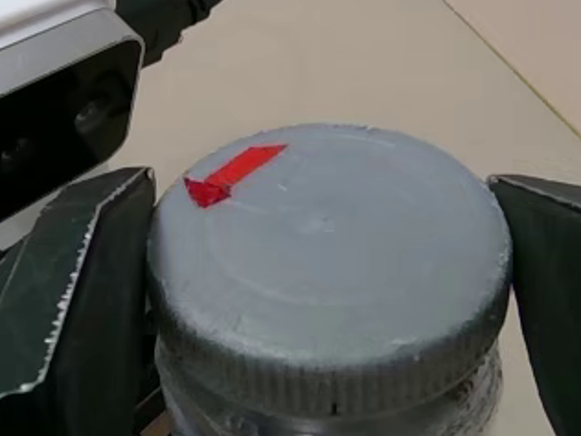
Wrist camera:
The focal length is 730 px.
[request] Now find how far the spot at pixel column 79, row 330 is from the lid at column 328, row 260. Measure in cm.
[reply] 3.1
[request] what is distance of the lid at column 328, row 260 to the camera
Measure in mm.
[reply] 86
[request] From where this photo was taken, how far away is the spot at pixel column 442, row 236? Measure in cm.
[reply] 9.0
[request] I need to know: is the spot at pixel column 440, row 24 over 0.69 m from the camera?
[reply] No
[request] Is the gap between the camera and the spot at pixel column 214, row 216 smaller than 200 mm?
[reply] Yes
